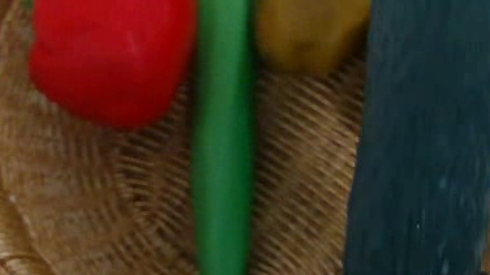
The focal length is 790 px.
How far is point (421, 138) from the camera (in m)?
0.17
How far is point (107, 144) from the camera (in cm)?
36.8
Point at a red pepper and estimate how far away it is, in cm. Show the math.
Location: (115, 4)
Edge pixels: (36, 8), (190, 52)
Size in the image = sqrt((190 - 36)^2 + (52 - 8)^2) = 160 px
Actual size: about 6.4 cm
Depth = focal length * actual size / size in the image = 790 * 6.4 / 160 = 31.6 cm
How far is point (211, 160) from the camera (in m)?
0.35
